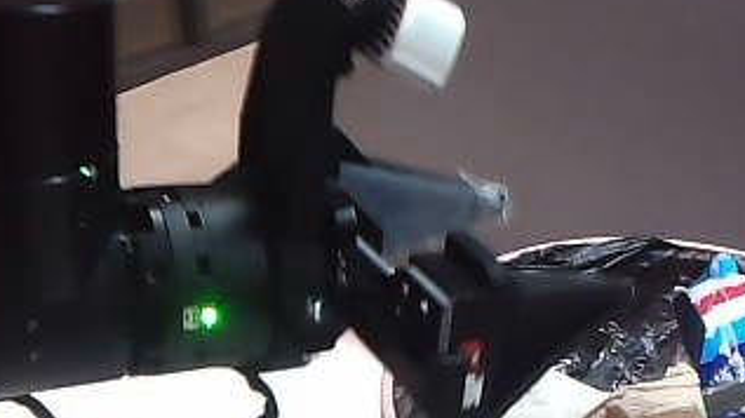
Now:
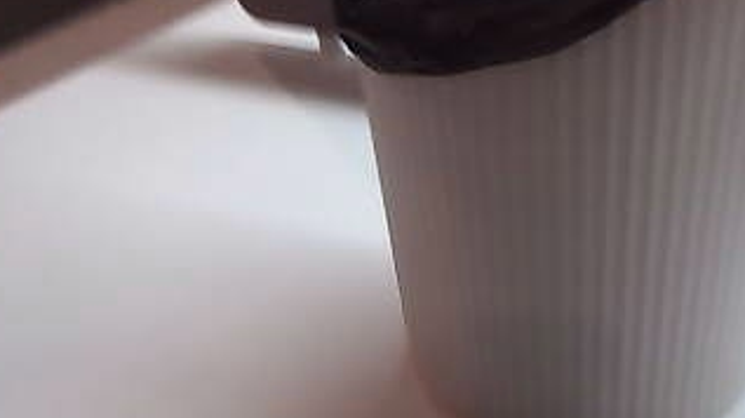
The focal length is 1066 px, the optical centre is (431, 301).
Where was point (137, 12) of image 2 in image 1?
[226, 71]
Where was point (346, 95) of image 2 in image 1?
hidden
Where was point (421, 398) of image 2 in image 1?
out of view
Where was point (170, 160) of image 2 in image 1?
out of view
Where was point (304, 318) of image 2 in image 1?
out of view
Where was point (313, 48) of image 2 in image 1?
hidden
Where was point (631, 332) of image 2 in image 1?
out of view
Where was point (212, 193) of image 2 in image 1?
out of view
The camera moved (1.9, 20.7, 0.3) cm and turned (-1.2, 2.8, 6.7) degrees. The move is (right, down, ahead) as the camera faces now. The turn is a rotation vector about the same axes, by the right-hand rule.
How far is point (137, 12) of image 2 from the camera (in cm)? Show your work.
Match in image 1: (226, 71)
Lens distortion: small
Without the rotation = (226, 71) rotated by (1.2, -2.8, -6.7) degrees = (143, 74)
Shift in y = 74 − 12 = 62 px
Pixels from centre = 74 − 301 = -227 px
Depth = (focal length × move down − pixels from centre × move ahead) ÷ shift = (1066 × 20.7 − (-227) × 0.3) ÷ 62 = (22066.2 − (-68.1)) ÷ 62 = 22134.3 ÷ 62 = 357.0 cm
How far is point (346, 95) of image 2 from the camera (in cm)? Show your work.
Match in image 1: hidden, so can't triangulate
Depth ≈ 92.6 cm
